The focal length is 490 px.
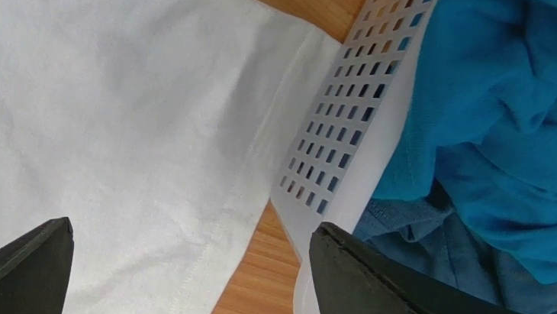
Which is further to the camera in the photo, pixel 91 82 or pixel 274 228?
pixel 274 228

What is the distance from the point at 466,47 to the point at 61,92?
0.545ft

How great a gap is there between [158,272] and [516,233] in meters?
0.171

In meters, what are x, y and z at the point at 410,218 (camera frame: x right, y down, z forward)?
(0.052, 0.025, 0.212)

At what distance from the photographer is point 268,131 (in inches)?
10.91

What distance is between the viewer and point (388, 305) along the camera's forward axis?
0.094 m

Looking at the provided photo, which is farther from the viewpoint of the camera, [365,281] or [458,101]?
[458,101]

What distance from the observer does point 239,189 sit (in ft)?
0.909

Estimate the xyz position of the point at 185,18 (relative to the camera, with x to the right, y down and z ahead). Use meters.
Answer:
(-0.046, -0.068, 0.239)

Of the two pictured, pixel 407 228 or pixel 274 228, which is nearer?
pixel 407 228

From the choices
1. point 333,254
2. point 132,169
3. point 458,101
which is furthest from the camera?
point 132,169

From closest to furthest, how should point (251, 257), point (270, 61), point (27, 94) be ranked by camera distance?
1. point (27, 94)
2. point (270, 61)
3. point (251, 257)

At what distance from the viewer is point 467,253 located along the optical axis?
263 millimetres

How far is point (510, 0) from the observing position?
16.3 centimetres

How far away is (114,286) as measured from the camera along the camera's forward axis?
0.254 m

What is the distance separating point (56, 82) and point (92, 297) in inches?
4.53

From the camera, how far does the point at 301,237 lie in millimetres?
215

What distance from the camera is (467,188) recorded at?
20.9 centimetres

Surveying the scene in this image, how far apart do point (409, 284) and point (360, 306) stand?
0.049ft

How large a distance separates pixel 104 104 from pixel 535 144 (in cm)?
17.9

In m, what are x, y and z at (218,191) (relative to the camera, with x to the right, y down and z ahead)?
(-0.034, 0.019, 0.271)

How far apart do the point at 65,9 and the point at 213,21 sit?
0.072 m

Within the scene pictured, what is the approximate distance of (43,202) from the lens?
224mm
